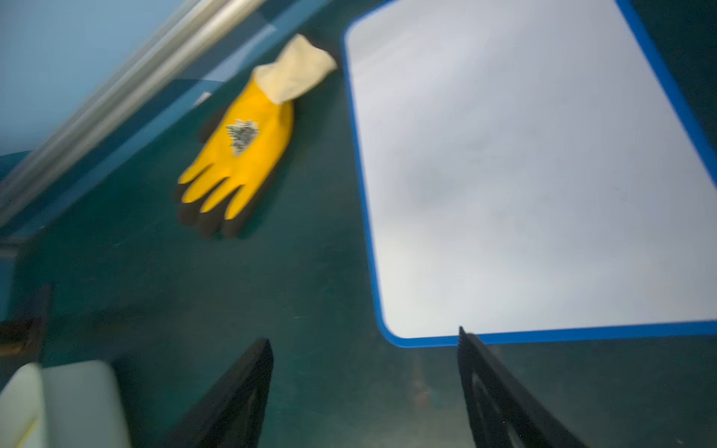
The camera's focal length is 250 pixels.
If someone wants the gripper to back off from the yellow glove, which way, right or left, should they move it in the camera's view?
=> right
From the camera's view, to sweep the yellow glove away from the gripper, do you sweep to the left?
=> yes
Stitching this image onto the right end of a panorama, would the whiteboard at (539, 192) sit nearer the stitch line than the far edge?
=> no
